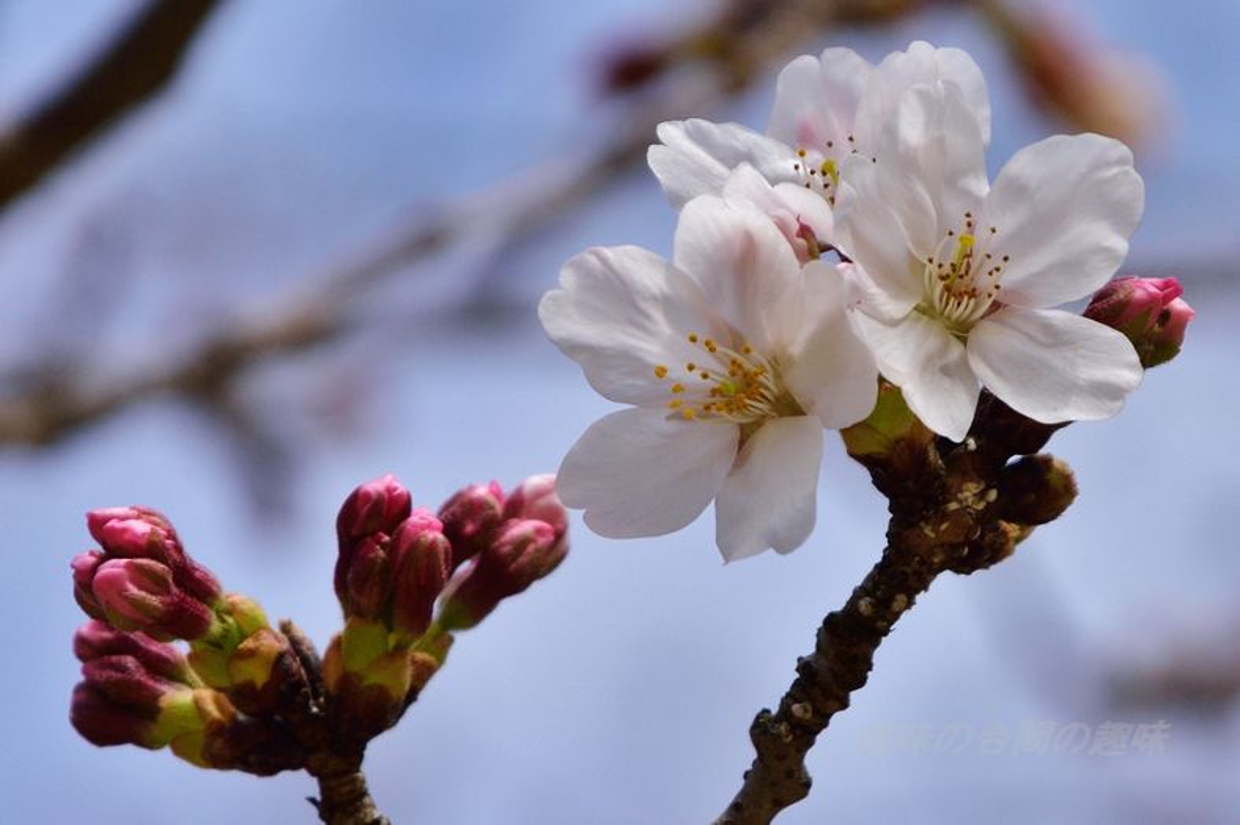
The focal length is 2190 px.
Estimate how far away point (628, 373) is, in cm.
20.3
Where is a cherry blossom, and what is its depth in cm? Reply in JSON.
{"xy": [708, 381], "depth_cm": 20.6}
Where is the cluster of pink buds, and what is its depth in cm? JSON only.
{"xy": [282, 669], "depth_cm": 20.9}
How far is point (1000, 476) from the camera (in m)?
0.20
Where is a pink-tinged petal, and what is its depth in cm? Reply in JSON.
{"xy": [627, 321], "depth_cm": 20.2}
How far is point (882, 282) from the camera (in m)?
0.20
